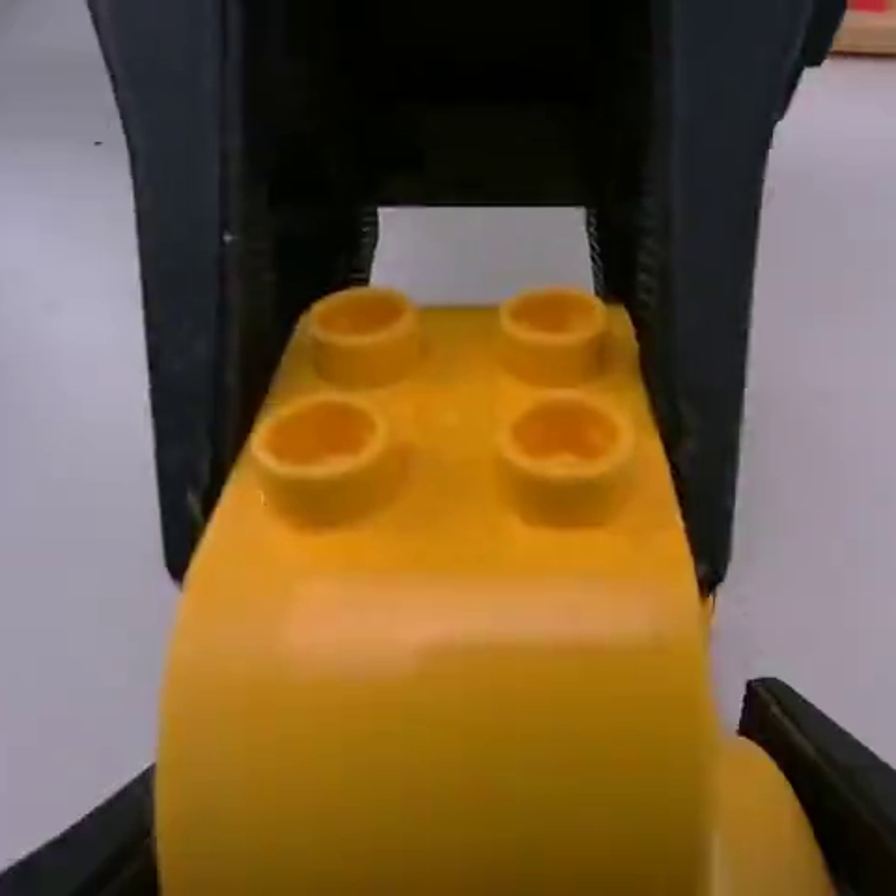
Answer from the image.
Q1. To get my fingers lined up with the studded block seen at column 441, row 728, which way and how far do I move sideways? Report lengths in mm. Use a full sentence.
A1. The lateral offset of the studded block seen at column 441, row 728 from the gripper fingertips is 5 mm left.

